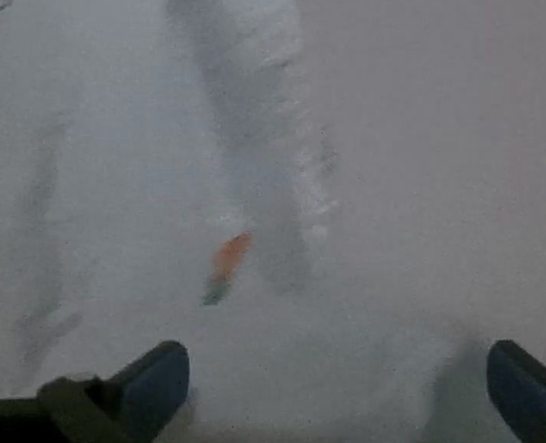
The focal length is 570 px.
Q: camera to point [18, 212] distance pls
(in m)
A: 0.345 m
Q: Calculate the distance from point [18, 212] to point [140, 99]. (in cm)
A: 10.9 cm
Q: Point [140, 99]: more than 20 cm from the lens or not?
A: yes
